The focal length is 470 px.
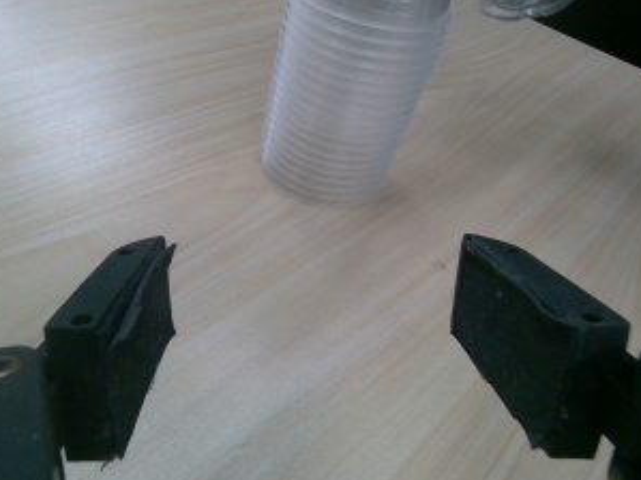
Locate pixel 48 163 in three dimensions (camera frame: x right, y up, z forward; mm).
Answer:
(-133, 37, 214)

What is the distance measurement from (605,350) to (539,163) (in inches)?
10.70

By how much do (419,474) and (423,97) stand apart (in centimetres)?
26.2

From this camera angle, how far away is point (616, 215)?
296 millimetres

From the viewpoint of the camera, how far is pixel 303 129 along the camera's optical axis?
8.46 inches

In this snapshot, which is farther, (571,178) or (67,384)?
(571,178)

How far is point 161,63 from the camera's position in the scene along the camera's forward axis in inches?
11.76

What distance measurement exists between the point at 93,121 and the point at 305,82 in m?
0.126

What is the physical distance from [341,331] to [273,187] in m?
0.088

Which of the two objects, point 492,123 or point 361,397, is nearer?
point 361,397

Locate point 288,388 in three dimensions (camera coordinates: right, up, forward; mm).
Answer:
(-12, -54, 169)

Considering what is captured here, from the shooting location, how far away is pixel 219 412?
0.514 ft

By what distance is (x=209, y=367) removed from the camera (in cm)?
16.6

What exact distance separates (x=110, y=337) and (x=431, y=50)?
0.179m

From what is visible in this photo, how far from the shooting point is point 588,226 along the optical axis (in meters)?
0.282

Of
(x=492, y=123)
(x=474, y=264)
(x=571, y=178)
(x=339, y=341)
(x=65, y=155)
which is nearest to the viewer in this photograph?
(x=474, y=264)

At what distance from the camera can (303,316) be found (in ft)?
0.630

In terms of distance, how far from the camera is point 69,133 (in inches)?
9.13

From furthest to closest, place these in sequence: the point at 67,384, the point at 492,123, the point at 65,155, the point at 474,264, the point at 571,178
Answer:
1. the point at 492,123
2. the point at 571,178
3. the point at 65,155
4. the point at 474,264
5. the point at 67,384

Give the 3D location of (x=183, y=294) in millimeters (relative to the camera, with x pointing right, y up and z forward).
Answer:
(-56, -22, 184)

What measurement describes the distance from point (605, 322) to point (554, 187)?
25.5cm

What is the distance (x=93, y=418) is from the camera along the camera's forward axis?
0.067m

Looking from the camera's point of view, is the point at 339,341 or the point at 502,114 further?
the point at 502,114
